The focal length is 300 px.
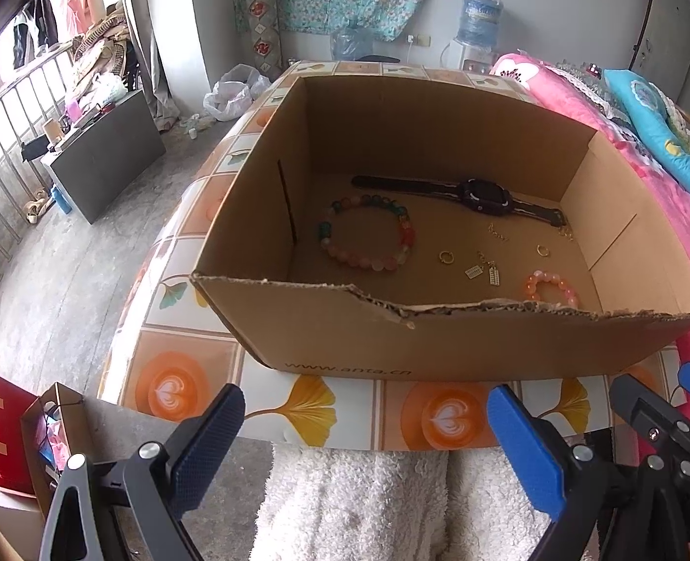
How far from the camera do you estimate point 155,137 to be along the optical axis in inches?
46.61

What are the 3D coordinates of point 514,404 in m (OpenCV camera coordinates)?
(0.056, 0.040, 0.083)

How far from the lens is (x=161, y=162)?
1244mm

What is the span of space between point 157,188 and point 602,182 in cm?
144.8

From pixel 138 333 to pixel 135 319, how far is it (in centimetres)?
1.7

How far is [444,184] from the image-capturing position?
297 mm

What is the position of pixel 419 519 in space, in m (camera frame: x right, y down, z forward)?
(0.051, 0.170, 0.161)

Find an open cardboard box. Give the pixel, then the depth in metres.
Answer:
(460,339), 0.121 metres

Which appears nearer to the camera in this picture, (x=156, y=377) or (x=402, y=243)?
(x=156, y=377)

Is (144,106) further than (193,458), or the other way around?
(144,106)

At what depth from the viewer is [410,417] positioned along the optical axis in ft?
0.576

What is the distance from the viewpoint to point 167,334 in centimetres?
21.1

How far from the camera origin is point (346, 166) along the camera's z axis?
30.5 cm

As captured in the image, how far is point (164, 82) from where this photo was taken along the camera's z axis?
4.161 ft

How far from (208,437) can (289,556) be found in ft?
0.519

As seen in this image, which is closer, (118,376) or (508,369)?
(508,369)

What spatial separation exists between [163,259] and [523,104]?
0.369m

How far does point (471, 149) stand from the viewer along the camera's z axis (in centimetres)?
26.7
